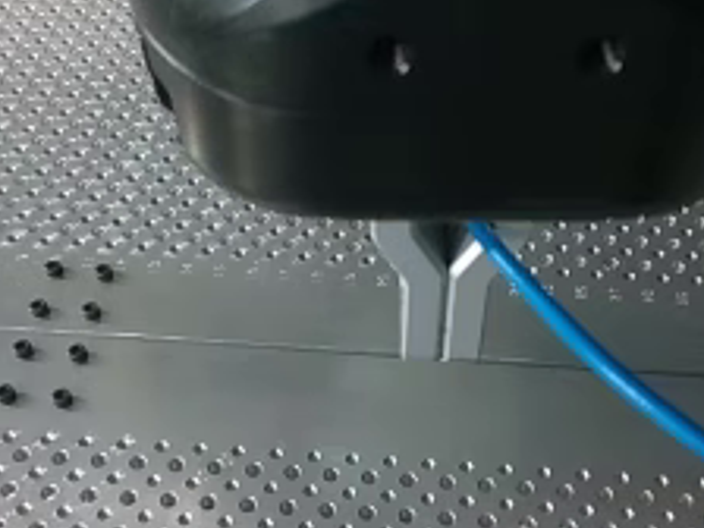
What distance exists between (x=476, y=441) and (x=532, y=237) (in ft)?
0.517

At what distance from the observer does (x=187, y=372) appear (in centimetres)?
53.1

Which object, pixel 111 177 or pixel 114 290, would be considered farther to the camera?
pixel 111 177

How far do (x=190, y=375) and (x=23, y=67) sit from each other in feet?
1.030

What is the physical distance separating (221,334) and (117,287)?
0.242 feet

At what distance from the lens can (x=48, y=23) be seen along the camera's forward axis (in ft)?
2.455

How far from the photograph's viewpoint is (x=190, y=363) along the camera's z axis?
535mm

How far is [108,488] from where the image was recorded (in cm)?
48.2

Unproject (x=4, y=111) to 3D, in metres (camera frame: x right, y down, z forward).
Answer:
(-0.243, -0.107, 0.680)

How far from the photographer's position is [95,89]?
2.284 feet

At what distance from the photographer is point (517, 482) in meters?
0.486

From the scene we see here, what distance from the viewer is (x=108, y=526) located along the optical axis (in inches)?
18.46

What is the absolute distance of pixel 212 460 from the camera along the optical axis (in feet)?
1.620

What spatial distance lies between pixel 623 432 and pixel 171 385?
0.809ft

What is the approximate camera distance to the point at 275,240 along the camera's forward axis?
598mm

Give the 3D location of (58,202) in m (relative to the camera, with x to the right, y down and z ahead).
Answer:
(-0.188, -0.039, 0.619)

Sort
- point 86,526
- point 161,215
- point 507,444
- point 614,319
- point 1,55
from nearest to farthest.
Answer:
point 86,526, point 507,444, point 614,319, point 161,215, point 1,55

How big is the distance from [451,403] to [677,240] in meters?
0.195

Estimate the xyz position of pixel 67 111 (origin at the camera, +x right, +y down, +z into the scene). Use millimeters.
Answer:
(-200, -107, 680)

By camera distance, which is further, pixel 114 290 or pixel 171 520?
pixel 114 290

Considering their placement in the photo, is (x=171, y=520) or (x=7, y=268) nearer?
(x=171, y=520)

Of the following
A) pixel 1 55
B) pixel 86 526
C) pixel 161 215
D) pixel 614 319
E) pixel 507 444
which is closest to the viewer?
pixel 86 526

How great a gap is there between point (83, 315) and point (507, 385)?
0.808 ft
